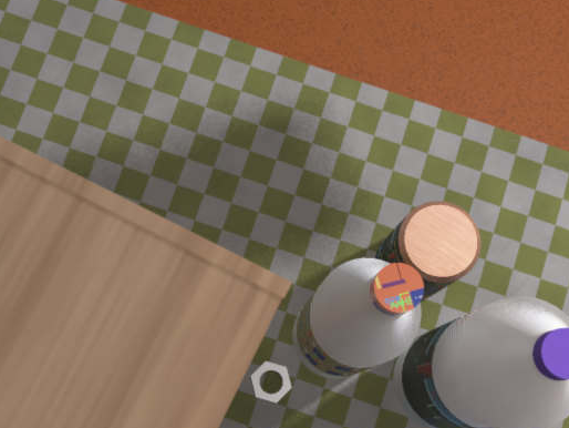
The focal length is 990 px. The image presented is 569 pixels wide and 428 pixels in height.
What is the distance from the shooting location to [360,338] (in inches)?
26.30

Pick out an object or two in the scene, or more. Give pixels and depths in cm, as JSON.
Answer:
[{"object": "nut", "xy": [282, 375], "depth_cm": 85.6}, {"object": "bottle", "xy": [359, 317], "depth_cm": 65.3}]

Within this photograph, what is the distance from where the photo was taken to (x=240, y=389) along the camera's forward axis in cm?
86.7

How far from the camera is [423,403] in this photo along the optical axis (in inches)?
30.88

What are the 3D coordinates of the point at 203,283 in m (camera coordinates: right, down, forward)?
(-0.028, 0.024, 0.342)

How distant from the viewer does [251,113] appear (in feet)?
3.028

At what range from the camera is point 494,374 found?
626 millimetres

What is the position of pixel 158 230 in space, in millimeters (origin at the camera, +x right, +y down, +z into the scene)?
(-44, 6, 344)

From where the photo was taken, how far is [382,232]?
0.908 metres

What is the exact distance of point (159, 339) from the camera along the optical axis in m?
0.336

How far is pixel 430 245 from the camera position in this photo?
783mm
